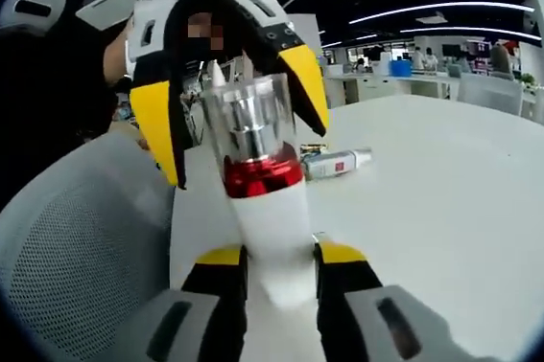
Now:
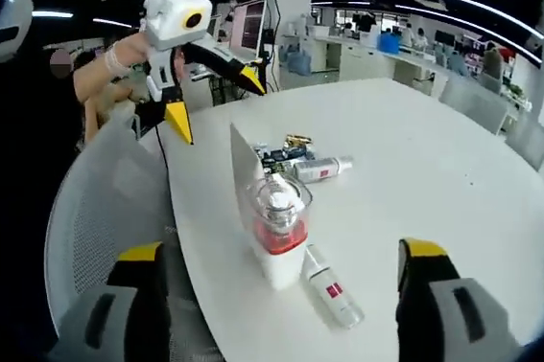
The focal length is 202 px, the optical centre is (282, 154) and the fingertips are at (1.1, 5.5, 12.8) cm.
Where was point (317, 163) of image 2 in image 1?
[330, 156]
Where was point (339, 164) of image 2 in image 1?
[355, 155]
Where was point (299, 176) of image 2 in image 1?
[311, 172]
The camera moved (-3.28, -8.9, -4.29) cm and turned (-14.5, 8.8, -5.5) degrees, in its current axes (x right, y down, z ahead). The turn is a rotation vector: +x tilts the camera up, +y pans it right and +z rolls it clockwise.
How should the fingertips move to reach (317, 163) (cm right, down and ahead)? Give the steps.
Match in image 1: (330, 156)
Lens distortion: small
Without the rotation = (330, 156) rotated by (14.5, -8.8, 5.5) degrees = (301, 108)
Disparity in y = 108 - 163 = -55 px
Pixels from centre = 108 - 154 = -46 px
Depth = (focal length * move down - pixels from centre * move ahead) / disparity = (202 * (-8.9) - (-46) * (-4.29)) / (-55) = (-1797.8 - 197.34) / (-55) = -1995.14 / (-55) = 36.3 cm
Right of the camera = (x - centre x) * depth / focal length = (317 - 282) * 36.3 / 202 = 6.3 cm
Down from the camera = (y - centre y) * depth / focal length = (163 - 154) * 36.3 / 202 = 1.6 cm
Offset = (right, down, depth) - fingertips = (6.3, 1.6, 36.3) - (1.1, 5.5, 12.8) = (5.2, -3.9, 23.5) cm
If I closed now, would that point be between the fingertips? no
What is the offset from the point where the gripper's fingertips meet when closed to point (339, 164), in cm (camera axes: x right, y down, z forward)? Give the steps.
Match in image 1: (355, 155)
Lens distortion: small
Without the rotation = (355, 155) rotated by (14.5, -8.8, 5.5) degrees = (325, 109)
Disparity in y = 109 - 164 = -55 px
Pixels from centre = 109 - 154 = -45 px
Depth = (focal length * move down - pixels from centre * move ahead) / disparity = (202 * (-8.9) - (-45) * (-4.29)) / (-55) = (-1797.8 - 193.05) / (-55) = -1990.85 / (-55) = 36.2 cm
Right of the camera = (x - centre x) * depth / focal length = (339 - 282) * 36.2 / 202 = 10.2 cm
Down from the camera = (y - centre y) * depth / focal length = (164 - 154) * 36.2 / 202 = 1.8 cm
Offset = (right, down, depth) - fingertips = (10.2, 1.8, 36.2) - (1.1, 5.5, 12.8) = (9.1, -3.7, 23.4) cm
If I closed now, would that point be between the fingertips? no
